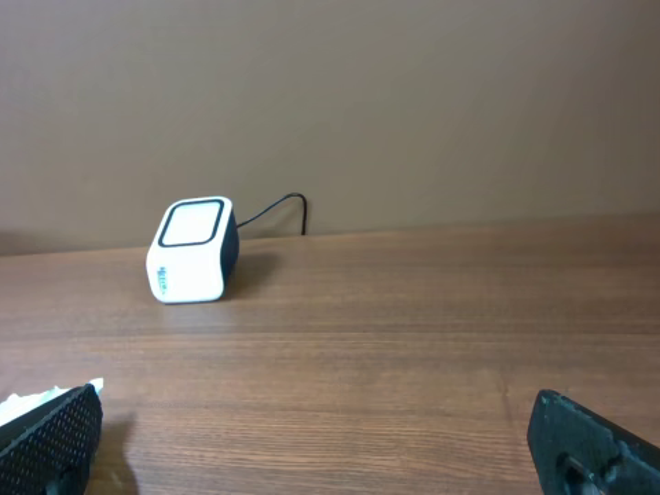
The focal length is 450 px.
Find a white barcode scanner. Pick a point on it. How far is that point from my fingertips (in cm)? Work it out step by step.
Where the fingertips would meet: pixel (314, 409), depth ≈ 9.5 cm
White barcode scanner: pixel (195, 246), depth ≈ 50.5 cm
Forward = object depth - fingertip depth = 50.5 - 9.5 = 41.0 cm
Right of the fingertips ≈ -13.4 cm
Down from the fingertips ≈ -3.4 cm
Straight-line distance = √(forward² + right² + down²) = √(41.0² + (-13.4)² + (-3.4)²) = 43.3 cm
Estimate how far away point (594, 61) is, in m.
0.502
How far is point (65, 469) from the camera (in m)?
0.083
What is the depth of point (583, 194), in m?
0.573
